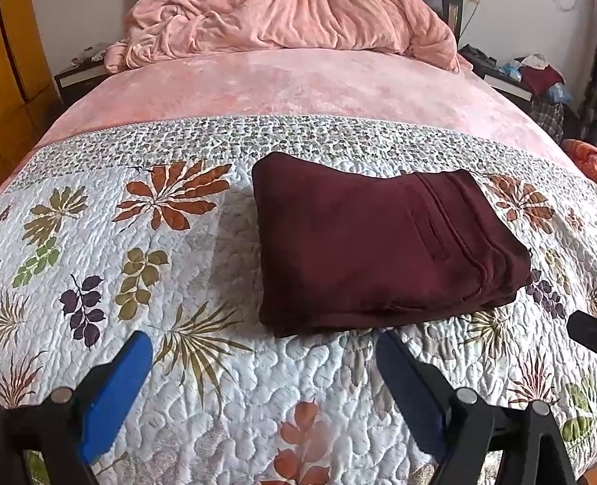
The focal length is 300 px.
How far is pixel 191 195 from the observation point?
39.7 centimetres

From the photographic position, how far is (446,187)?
13.77 inches

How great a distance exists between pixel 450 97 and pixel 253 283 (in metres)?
0.874

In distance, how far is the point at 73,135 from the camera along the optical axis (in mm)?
550

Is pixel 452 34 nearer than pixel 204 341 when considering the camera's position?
No

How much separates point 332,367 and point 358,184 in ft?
0.637

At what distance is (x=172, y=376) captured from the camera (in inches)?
9.38

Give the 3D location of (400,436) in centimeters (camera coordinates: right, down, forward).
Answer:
(9.7, 17.0, 21.5)

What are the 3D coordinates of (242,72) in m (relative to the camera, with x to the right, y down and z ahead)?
(-0.154, -0.507, 0.779)

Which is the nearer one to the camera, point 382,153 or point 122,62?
point 382,153

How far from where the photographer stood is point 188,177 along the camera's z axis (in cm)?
42.5

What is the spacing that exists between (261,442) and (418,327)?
192 millimetres

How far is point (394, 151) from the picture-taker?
50.7 cm

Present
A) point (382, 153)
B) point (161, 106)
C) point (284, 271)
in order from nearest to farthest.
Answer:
point (284, 271) → point (382, 153) → point (161, 106)

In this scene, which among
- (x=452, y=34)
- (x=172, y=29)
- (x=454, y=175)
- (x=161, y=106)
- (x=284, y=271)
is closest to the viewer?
(x=284, y=271)

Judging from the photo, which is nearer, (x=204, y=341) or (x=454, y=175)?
(x=204, y=341)

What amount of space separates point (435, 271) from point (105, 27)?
2181 millimetres

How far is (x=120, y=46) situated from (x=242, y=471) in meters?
1.394

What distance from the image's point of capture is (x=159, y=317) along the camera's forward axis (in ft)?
0.903

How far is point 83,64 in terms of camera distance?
1.149m

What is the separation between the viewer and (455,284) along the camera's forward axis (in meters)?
0.250

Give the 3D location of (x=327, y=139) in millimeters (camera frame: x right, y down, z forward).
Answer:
(53, -182, 507)

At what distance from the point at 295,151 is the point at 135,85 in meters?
0.687
